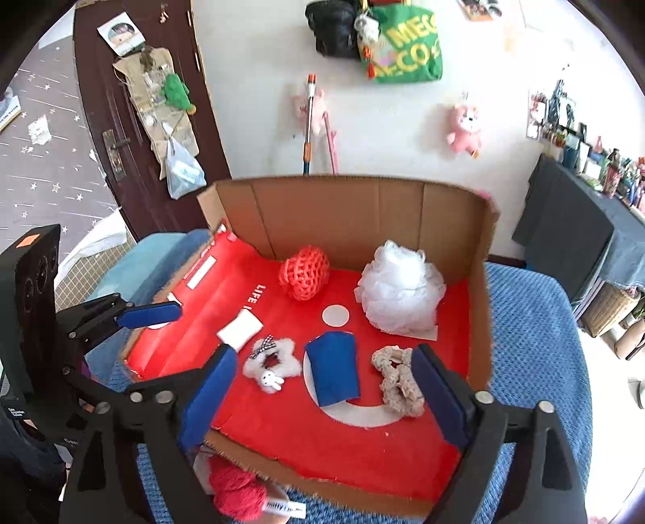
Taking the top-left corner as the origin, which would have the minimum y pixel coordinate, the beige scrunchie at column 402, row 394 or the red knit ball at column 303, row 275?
the red knit ball
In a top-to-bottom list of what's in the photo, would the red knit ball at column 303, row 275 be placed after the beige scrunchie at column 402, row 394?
no
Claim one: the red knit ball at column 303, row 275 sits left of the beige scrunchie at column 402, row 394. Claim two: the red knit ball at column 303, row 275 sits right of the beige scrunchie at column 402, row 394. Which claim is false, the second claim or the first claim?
the second claim
